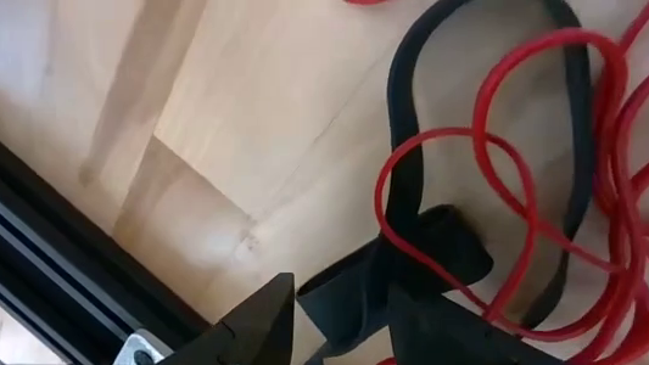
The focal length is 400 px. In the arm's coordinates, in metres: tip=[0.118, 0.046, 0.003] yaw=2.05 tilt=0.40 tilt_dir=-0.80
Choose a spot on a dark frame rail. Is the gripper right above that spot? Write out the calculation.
Dark frame rail: at (34, 231)
Going straight down, the gripper lands at: (329, 291)
Offset right in the picture ~ -0.116 m
Offset up in the picture ~ -0.002 m
Picture right, in the arm's axes = (cos(yaw), sin(yaw)) = (cos(2.05), sin(2.05)) = (-0.461, 0.887)
Picture up, in the arm's axes = (-sin(yaw), cos(yaw)) = (-0.887, -0.461)
Move = offset right * picture right + offset up * picture up = -0.116 * (-0.461, 0.887) + (-0.002) * (-0.887, -0.461) = (0.055, -0.102) m
Target = tip + move = (0.118, 0.046) + (0.055, -0.102) = (0.173, -0.056) m
Length of the move = sqrt(0.055**2 + (-0.102)**2) = 0.116 m
Lined up (within 0.02 m)? 0.116 >= 0.02, so no
